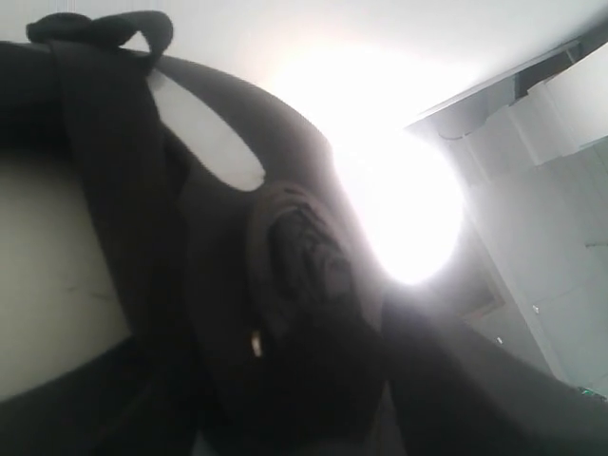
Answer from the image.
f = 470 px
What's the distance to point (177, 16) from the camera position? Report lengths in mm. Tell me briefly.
650 mm from the camera.
